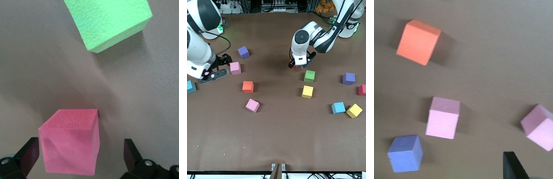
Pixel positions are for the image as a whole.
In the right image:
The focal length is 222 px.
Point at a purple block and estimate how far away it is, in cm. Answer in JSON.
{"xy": [406, 154], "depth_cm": 48.8}
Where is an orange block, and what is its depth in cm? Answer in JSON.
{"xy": [418, 42], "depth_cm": 40.0}
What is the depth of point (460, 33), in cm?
44.9
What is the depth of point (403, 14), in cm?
44.3
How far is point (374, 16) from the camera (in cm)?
44.8
